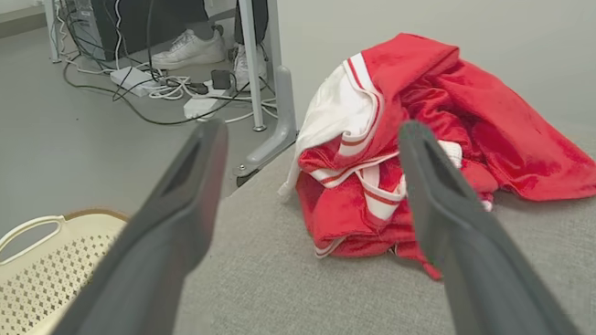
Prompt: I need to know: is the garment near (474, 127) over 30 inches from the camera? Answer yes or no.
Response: No.

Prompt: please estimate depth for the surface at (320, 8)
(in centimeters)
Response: 89.2 centimeters.

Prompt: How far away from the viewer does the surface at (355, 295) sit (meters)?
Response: 0.292 meters.

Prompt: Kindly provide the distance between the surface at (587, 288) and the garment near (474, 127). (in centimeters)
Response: 13.9 centimeters.

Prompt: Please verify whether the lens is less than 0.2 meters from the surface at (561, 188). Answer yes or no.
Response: No.

